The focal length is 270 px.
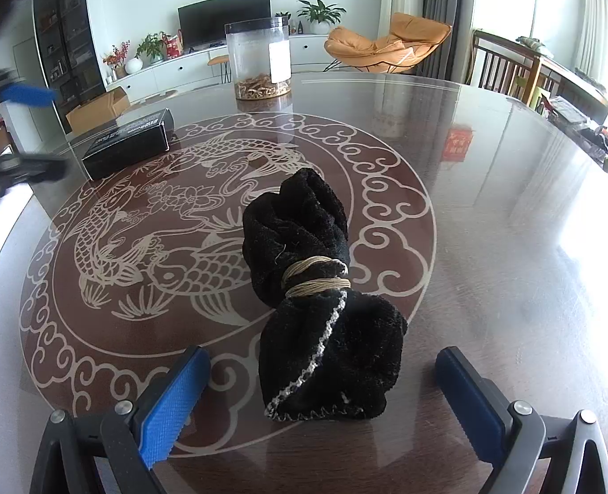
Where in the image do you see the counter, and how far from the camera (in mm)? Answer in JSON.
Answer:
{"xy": [516, 196], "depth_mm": 186}

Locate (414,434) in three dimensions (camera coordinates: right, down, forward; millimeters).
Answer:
(45, 76, 86)

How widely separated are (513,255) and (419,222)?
0.071 m

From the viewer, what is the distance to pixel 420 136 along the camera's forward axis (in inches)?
9.74

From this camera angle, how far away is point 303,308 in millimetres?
88

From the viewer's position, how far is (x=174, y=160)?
0.240 meters

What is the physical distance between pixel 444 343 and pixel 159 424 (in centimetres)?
12.2

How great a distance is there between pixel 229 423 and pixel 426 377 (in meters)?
0.088

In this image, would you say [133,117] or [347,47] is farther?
[347,47]

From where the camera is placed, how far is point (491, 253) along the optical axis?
0.146 metres

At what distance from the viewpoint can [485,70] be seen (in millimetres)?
1476

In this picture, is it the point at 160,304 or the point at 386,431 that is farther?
the point at 160,304

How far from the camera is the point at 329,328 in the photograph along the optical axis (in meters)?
0.082

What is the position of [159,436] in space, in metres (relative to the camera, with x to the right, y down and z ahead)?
(-0.045, 0.055, 0.060)

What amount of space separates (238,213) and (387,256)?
0.324 ft

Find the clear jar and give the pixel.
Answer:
(263,58)

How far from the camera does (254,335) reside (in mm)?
122

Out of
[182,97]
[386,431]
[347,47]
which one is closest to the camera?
[386,431]

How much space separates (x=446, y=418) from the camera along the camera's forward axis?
89 millimetres
